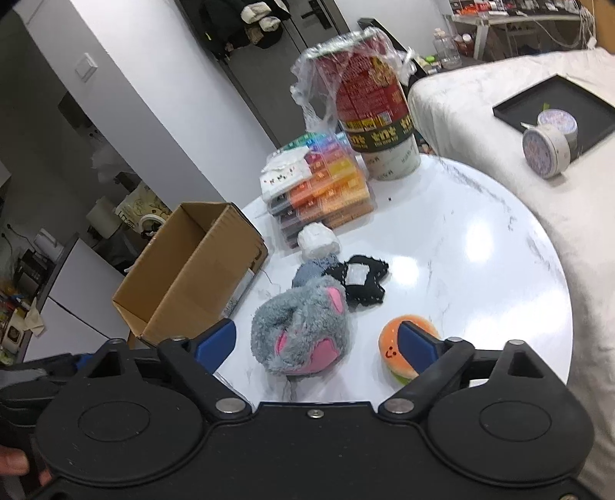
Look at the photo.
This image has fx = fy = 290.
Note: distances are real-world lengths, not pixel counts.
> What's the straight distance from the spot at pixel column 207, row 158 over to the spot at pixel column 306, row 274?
96.1 centimetres
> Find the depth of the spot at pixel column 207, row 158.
107.7 centimetres
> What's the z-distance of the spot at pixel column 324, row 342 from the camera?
23.2 centimetres
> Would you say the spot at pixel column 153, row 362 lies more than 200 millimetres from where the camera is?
no
